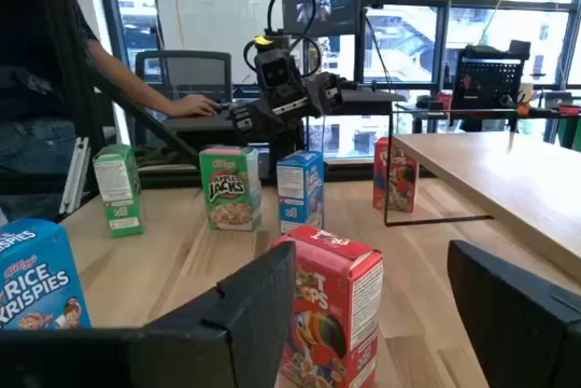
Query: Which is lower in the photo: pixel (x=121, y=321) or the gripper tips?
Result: pixel (x=121, y=321)
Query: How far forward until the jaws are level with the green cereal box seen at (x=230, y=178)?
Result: 39.1 cm
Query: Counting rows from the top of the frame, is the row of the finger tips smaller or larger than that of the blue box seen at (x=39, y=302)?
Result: smaller
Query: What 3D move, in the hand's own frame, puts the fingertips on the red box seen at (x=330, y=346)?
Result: 2.0 cm left; 13.0 cm down; 9.6 cm forward
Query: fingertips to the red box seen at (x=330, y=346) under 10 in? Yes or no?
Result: yes
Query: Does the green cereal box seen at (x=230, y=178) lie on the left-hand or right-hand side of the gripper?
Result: left
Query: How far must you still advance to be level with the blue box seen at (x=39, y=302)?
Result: 11.7 cm
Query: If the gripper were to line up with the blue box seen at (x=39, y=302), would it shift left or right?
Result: left
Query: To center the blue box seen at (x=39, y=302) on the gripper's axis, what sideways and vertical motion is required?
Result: 23.9 cm left; 11.0 cm down
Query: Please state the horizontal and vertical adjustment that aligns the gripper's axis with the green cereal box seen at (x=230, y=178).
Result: 17.8 cm left; 10.2 cm down
